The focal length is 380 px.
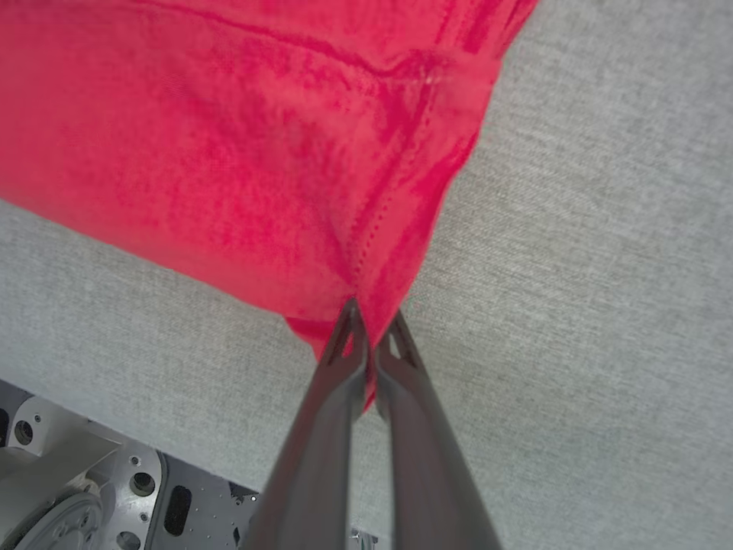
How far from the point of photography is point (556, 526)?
0.129 meters

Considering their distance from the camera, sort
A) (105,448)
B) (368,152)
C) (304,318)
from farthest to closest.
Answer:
(105,448)
(304,318)
(368,152)

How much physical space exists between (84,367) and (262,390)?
0.069 m

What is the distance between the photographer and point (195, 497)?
14.95 inches

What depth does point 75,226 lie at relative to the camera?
0.120 m

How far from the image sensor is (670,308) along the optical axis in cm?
11.0

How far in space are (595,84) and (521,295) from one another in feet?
0.200

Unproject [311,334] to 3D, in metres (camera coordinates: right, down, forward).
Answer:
(-0.017, 0.019, 0.119)

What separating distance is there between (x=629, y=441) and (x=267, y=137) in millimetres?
145

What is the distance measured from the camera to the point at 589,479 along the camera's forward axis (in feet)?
0.406

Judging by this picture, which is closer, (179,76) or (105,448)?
(179,76)

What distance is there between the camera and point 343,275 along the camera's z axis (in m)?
0.112

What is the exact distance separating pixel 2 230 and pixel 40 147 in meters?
0.038

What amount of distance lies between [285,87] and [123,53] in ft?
0.169

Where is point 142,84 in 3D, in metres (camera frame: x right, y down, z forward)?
(-0.066, -0.056, 0.106)

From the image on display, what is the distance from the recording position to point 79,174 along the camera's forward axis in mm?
113

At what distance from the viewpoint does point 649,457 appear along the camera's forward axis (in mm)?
120

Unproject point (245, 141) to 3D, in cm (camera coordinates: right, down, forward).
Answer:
(-3.5, -3.8, 10.6)

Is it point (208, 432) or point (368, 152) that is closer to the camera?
point (368, 152)

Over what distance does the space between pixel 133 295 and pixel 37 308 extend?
41 mm

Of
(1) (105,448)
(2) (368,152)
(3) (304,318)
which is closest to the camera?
(2) (368,152)

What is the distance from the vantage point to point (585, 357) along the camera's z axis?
115 mm

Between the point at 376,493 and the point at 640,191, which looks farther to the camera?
the point at 376,493
